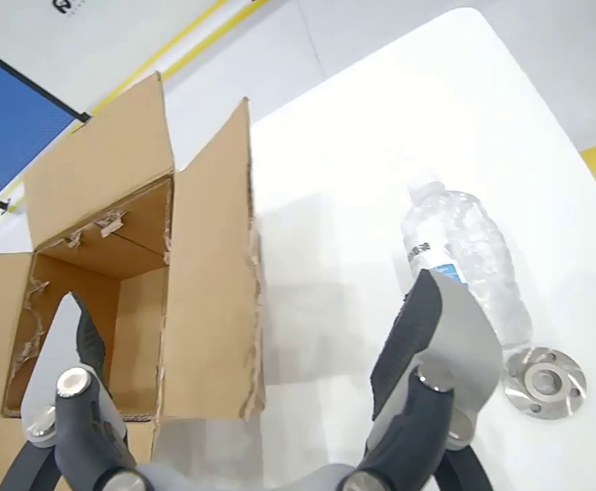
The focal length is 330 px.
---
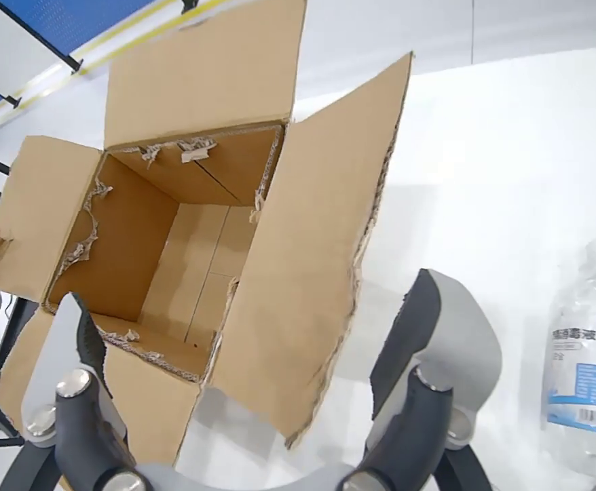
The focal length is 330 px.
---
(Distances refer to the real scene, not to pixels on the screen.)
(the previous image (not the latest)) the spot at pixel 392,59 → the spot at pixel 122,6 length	201.1 centimetres
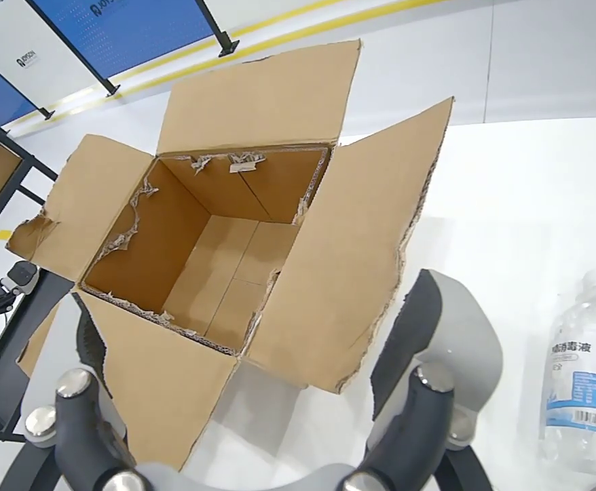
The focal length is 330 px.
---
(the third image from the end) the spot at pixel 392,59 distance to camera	45.2 centimetres
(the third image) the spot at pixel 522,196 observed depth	41.6 centimetres
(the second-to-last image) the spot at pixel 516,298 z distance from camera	31.5 centimetres
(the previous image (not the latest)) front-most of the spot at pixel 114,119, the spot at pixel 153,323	the spot at pixel 114,119
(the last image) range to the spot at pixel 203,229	60.8 centimetres
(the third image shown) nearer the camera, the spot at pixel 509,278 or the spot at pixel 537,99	the spot at pixel 509,278
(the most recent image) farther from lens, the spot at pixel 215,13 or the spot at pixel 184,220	the spot at pixel 215,13
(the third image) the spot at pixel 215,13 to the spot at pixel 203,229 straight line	220.9 centimetres
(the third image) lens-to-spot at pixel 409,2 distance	181.1 centimetres
